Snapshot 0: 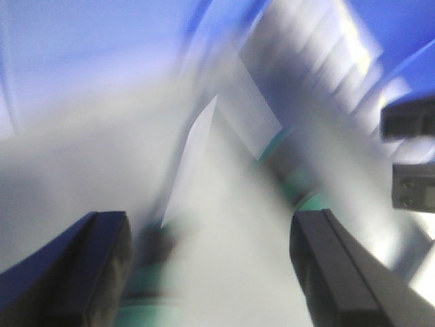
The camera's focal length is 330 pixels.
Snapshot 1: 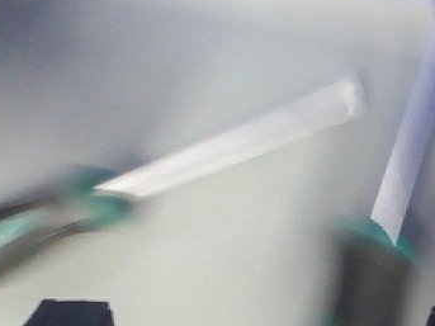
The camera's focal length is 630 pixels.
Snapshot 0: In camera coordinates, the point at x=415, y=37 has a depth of 39.3 centimeters.
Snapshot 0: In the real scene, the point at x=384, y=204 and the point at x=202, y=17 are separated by 26.1 centimeters, point to point.
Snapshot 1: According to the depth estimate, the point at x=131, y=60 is 28.8 centimeters from the camera.
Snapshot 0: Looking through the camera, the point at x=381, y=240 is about 33.5 centimeters away.
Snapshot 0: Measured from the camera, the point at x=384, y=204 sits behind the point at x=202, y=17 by 8.2 centimeters.
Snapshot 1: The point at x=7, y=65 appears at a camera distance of 29.3 centimeters.
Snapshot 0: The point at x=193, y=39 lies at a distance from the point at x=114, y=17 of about 8.6 centimeters.
